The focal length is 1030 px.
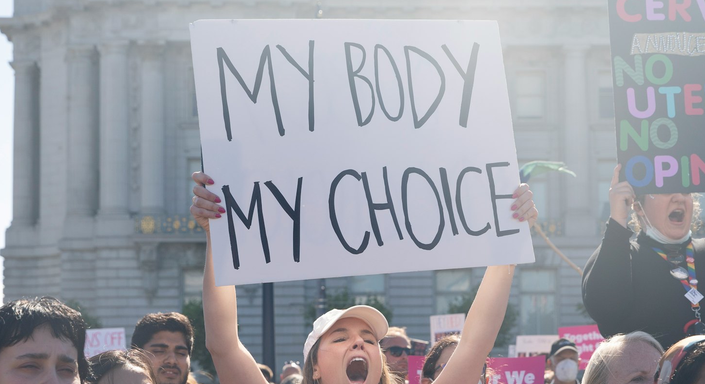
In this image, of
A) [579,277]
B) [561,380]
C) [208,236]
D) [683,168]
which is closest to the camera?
[208,236]

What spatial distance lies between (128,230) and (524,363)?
3544 centimetres

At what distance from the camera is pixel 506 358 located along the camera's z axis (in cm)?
707

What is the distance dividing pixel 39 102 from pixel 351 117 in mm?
45016

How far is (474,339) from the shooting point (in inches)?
150

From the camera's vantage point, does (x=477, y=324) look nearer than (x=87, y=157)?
Yes

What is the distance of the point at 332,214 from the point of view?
12.2 feet

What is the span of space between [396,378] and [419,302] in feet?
121

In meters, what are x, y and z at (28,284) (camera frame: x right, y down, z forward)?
(-13.92, 4.00, 44.43)

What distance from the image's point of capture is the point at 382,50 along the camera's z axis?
3.96 metres

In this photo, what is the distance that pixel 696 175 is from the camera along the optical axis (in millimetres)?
4345

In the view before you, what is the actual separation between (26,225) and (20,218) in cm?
48

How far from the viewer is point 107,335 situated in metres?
16.2

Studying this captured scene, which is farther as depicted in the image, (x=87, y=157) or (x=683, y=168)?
(x=87, y=157)

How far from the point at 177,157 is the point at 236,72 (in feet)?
128

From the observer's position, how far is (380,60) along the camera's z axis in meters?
3.95

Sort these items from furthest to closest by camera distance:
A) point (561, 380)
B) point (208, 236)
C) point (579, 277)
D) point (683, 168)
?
point (579, 277) → point (561, 380) → point (683, 168) → point (208, 236)

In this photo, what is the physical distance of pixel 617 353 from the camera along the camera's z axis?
11.9 ft

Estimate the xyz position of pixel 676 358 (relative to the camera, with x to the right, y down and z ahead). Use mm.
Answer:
(959, 493, 3008)

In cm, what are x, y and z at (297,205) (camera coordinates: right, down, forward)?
(-20, 5, 374)

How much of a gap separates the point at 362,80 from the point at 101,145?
39.7 metres

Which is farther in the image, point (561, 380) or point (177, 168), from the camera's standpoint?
point (177, 168)

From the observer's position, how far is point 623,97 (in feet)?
14.3
